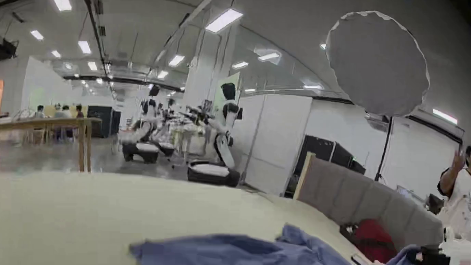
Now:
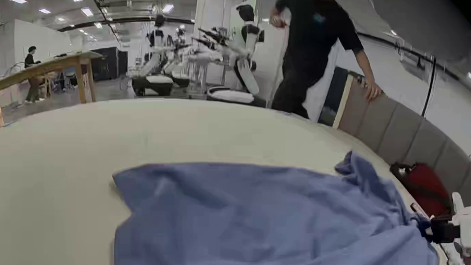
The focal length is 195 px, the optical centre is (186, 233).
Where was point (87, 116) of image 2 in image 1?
[97, 188]
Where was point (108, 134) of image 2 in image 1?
[118, 212]
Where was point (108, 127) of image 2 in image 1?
[117, 204]
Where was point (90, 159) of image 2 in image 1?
[111, 231]
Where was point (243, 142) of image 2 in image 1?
[209, 225]
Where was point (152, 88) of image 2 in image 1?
[140, 155]
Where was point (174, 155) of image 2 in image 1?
[165, 234]
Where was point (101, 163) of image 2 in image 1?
[120, 235]
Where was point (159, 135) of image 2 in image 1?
[154, 218]
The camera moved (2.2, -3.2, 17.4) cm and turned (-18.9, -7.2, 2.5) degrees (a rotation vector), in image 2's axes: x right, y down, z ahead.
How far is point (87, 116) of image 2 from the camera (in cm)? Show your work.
Same point in image 1: (97, 188)
Lens distortion: too large to triangulate
Depth by eye ≈ 45.5 cm
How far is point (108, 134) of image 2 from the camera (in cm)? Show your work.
Same point in image 1: (118, 212)
Lens distortion: too large to triangulate
Depth by eye ≈ 33.4 cm
